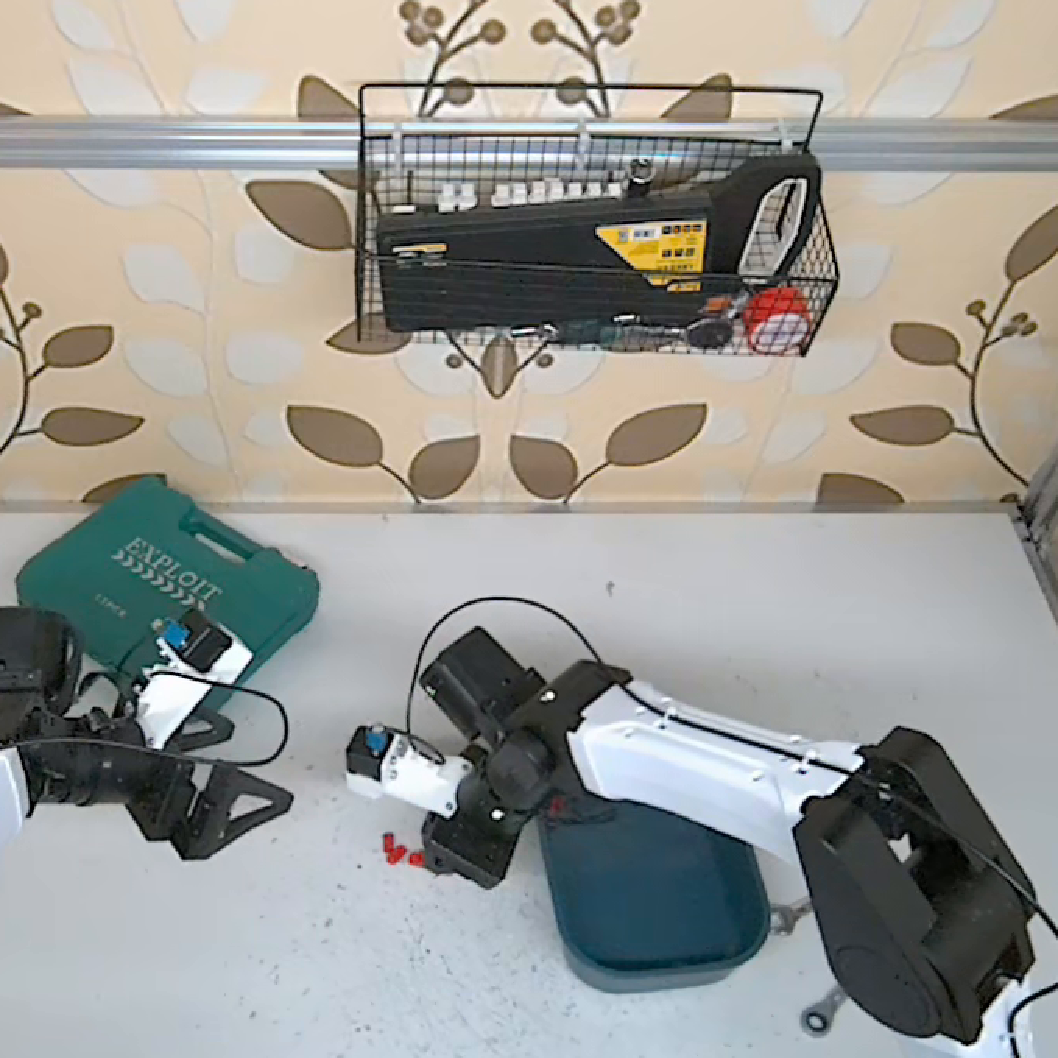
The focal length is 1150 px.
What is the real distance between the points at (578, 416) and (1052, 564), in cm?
55.0
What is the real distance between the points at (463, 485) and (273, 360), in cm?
24.9
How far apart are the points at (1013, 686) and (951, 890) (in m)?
0.614
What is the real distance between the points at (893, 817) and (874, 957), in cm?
8.6
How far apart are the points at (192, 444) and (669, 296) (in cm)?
55.0
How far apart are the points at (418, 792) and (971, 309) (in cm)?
70.2
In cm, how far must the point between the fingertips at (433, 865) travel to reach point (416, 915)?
4.3
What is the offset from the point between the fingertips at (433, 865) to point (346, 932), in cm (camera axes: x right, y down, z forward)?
-7.1, 5.2, -1.1
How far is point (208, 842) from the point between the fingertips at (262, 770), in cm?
10.2
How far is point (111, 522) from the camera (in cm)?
115.6
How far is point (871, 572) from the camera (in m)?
1.179
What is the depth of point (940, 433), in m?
1.193
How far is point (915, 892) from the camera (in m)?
0.546
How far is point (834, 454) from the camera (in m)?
1.210
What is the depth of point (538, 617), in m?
0.821
